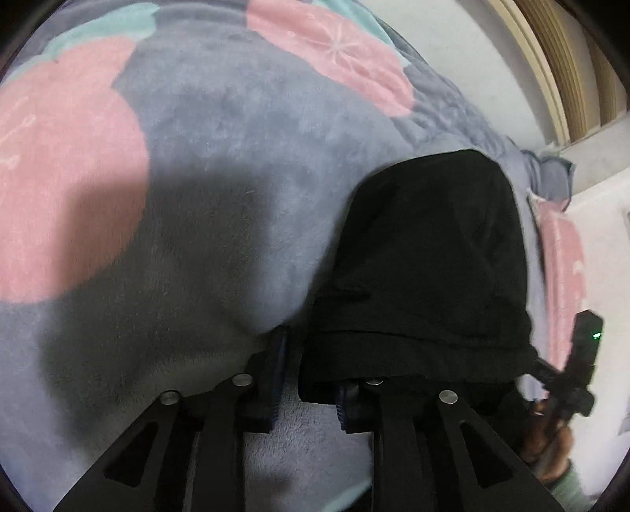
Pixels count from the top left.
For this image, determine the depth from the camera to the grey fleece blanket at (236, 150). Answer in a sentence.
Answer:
That's 10.1 centimeters.
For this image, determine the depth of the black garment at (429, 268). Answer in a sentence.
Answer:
That's 10.0 centimeters.
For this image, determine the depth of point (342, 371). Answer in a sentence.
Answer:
That's 8.3 centimeters.
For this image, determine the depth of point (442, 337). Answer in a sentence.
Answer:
That's 9.4 centimeters.
